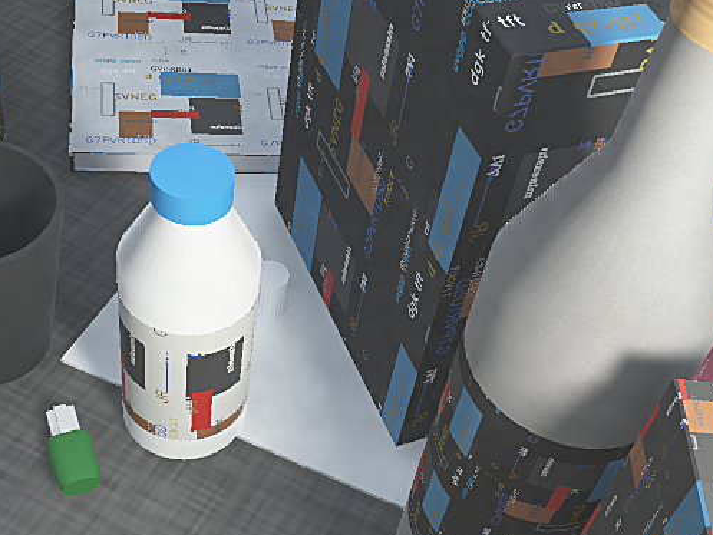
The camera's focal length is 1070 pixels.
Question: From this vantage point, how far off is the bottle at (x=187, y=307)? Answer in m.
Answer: 0.406 m

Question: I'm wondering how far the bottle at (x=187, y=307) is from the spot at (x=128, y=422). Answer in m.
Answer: 0.101 m

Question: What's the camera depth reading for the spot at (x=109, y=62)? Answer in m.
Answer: 0.638 m

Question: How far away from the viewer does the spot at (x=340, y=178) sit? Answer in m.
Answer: 0.496 m

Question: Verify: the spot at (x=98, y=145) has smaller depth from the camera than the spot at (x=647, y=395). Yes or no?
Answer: No

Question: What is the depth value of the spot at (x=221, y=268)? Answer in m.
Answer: 0.405 m

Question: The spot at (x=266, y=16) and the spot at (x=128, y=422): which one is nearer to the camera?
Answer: The spot at (x=128, y=422)

